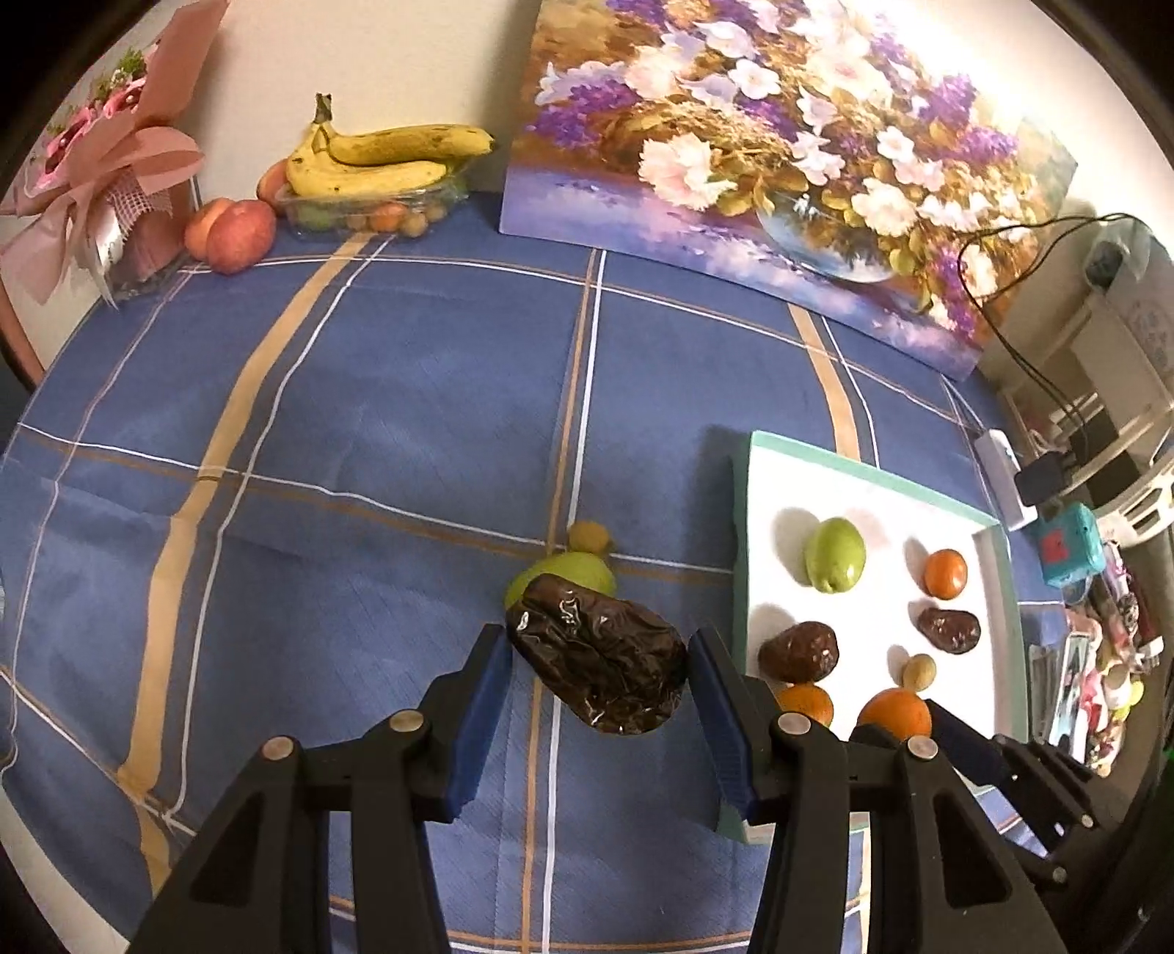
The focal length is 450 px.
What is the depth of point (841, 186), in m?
0.286
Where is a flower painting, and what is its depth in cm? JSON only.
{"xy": [792, 169], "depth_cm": 28.4}
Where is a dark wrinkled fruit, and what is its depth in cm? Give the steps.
Pixel: (598, 671)
Edges: (530, 584), (672, 715)
Apparent span = √((672 - 530)² + (715 - 584)²) = 193 px
Physical span ≈ 5.2 cm
Depth = focal length × physical span / apparent span = 450 × 5.2 / 193 = 12.1 cm
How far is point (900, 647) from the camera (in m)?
0.247
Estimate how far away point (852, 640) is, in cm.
24.2
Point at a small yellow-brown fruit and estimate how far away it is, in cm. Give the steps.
Pixel: (589, 536)
Edges: (567, 533), (612, 542)
Apparent span = √((612 - 567)² + (542 - 533)²) = 46 px
Physical span ≈ 2.3 cm
Depth = focal length × physical span / apparent span = 450 × 2.3 / 46 = 22.5 cm
